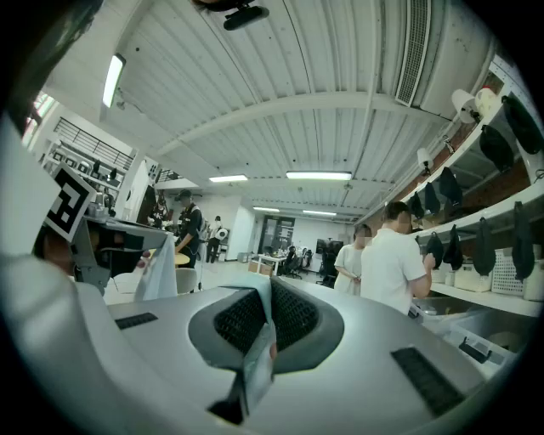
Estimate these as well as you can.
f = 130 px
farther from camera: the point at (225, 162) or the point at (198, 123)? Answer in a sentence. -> When the point at (225, 162) and the point at (198, 123) are compared by camera distance, the farther is the point at (225, 162).
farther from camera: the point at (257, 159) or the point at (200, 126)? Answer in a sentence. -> When the point at (257, 159) and the point at (200, 126) are compared by camera distance, the farther is the point at (257, 159).
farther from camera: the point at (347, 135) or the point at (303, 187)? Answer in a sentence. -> When the point at (347, 135) and the point at (303, 187) are compared by camera distance, the farther is the point at (303, 187).
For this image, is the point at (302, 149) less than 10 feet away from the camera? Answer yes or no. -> yes
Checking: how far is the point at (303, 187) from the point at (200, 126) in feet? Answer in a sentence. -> The Euclidean distance from the point at (303, 187) to the point at (200, 126) measures 9.7 feet.
